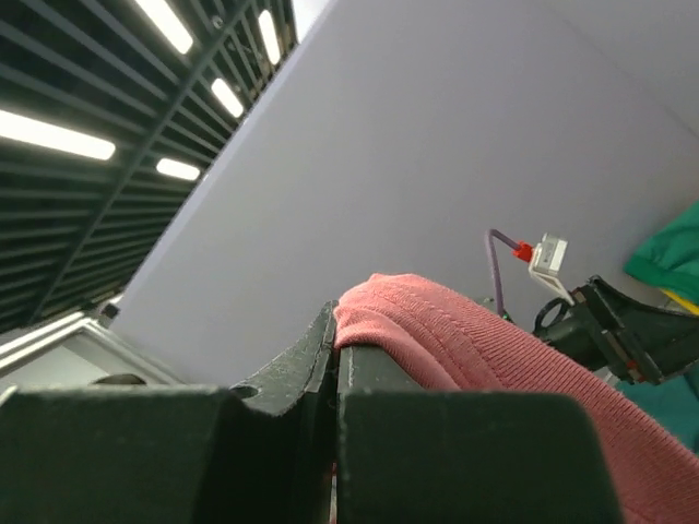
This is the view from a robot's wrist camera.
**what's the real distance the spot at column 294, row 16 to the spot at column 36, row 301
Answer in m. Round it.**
3.2

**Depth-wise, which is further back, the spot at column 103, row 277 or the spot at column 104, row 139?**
spot at column 103, row 277

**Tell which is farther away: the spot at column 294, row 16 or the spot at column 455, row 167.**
spot at column 294, row 16

